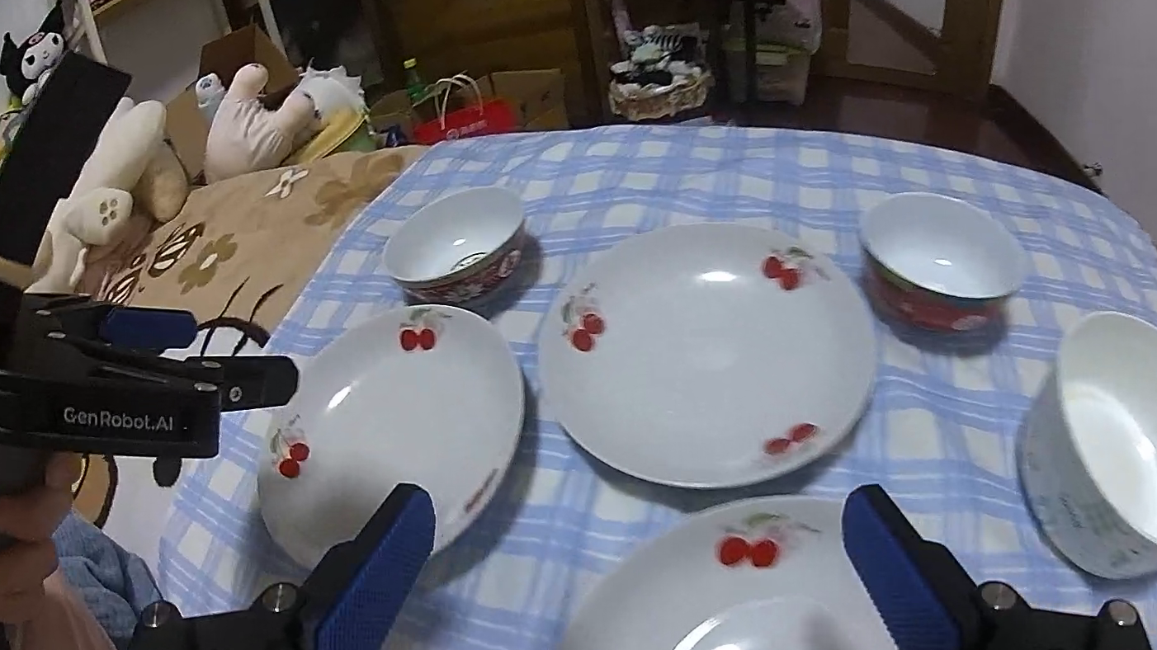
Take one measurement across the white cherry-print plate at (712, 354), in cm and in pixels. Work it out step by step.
Actual size ≈ 18.6 cm
Edges: (539, 360), (877, 351)
Size in pixels = √((877 − 539)² + (360 − 351)²) = 338 px
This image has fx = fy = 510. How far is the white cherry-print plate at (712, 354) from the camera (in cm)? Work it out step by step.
Distance from the camera = focal length × actual size ÷ size in pixels = 510 × 18.6 ÷ 338 = 28.1 cm
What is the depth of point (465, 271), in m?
0.31
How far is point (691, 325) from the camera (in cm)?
31.5
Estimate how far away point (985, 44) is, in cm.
142.8
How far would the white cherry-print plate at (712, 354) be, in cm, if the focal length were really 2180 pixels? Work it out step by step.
Distance from the camera = focal length × actual size ÷ size in pixels = 2180 × 18.6 ÷ 338 = 120.0 cm
